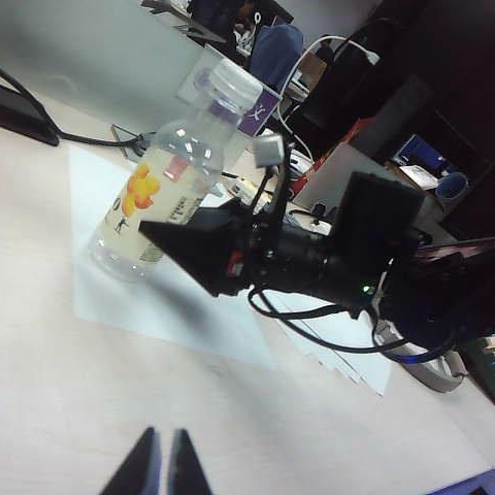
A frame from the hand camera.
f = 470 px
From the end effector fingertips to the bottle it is 29.1 cm.
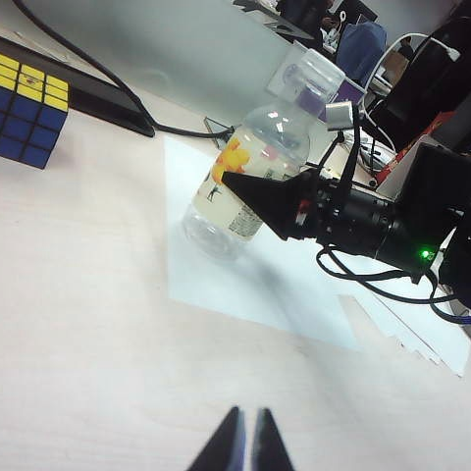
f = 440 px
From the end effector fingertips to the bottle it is 30.5 cm.
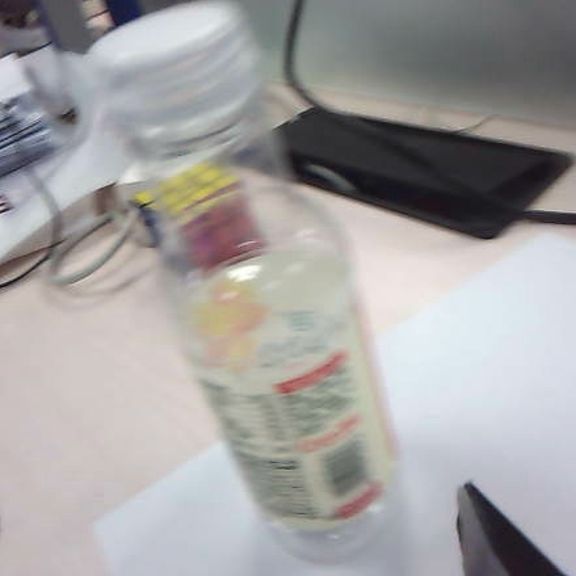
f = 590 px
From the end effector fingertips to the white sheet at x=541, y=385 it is 22.6 cm.
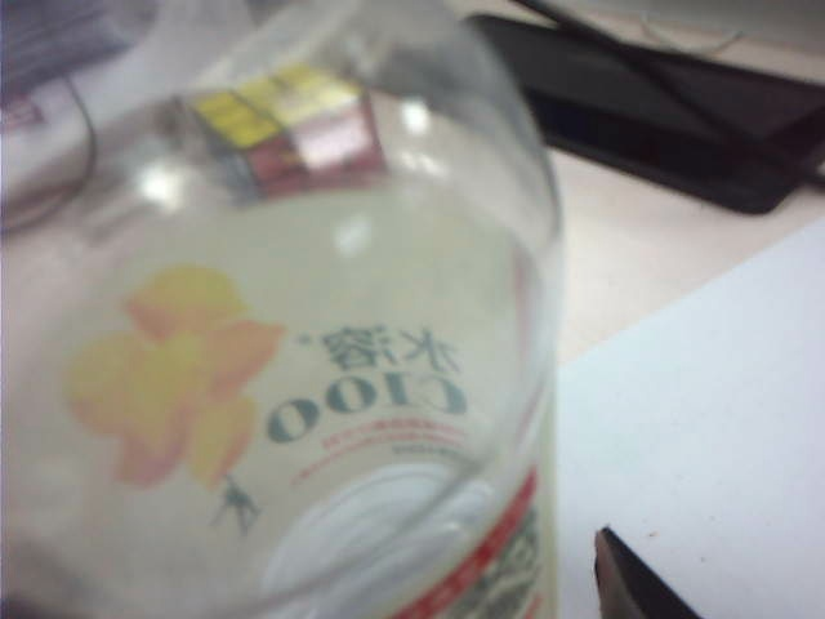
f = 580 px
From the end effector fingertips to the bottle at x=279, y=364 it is 11.3 cm.
